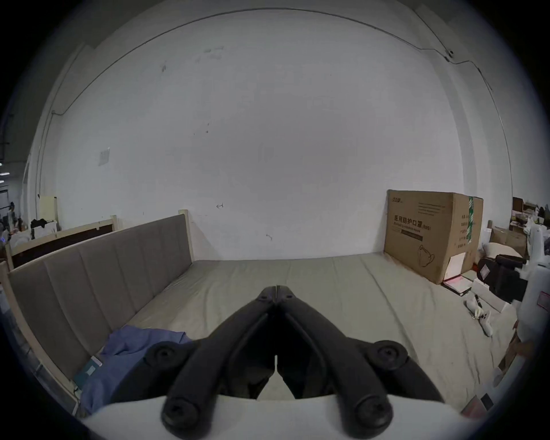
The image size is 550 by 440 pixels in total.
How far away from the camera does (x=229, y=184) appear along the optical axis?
1049mm

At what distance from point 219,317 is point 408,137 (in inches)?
69.51

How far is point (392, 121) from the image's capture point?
93.7 cm

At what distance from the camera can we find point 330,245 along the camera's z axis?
3.674 ft

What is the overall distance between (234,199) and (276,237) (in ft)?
1.257

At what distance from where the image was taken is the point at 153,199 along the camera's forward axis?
1.058m

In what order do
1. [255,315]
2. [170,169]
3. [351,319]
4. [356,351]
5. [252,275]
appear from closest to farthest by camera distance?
1. [356,351]
2. [255,315]
3. [351,319]
4. [252,275]
5. [170,169]

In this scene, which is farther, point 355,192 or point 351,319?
point 355,192

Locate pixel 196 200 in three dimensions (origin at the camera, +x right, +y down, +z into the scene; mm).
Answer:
(-559, -140, 1065)

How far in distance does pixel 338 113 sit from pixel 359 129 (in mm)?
189

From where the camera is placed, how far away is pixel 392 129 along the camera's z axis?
95.2 centimetres

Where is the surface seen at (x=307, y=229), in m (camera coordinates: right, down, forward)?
(0.220, 0.059, 1.100)

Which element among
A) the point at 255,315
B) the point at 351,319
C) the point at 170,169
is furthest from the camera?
the point at 170,169

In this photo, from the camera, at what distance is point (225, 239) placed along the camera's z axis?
1.112m

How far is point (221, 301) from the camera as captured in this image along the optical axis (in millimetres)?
634

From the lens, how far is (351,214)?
3.559ft

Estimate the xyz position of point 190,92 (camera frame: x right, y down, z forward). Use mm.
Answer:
(-675, -1015, 912)

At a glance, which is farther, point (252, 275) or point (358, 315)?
point (252, 275)

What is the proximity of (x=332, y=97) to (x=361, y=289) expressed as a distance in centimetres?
126.3

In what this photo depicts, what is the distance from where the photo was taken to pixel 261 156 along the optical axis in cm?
101.8

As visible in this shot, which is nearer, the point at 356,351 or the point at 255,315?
the point at 356,351

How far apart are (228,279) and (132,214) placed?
109.4 centimetres

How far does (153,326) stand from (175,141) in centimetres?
118.4
